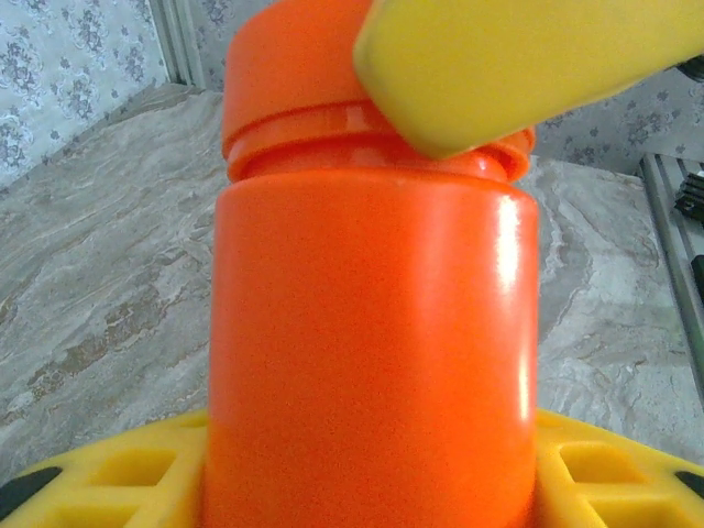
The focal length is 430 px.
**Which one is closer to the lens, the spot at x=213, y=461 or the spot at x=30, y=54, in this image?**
The spot at x=213, y=461.

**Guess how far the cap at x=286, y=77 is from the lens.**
~5.4 centimeters.

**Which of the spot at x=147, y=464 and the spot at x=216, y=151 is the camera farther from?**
The spot at x=216, y=151.

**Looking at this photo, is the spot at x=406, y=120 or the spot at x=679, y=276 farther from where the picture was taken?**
The spot at x=679, y=276.

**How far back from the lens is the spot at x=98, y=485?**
~6.1 centimeters.

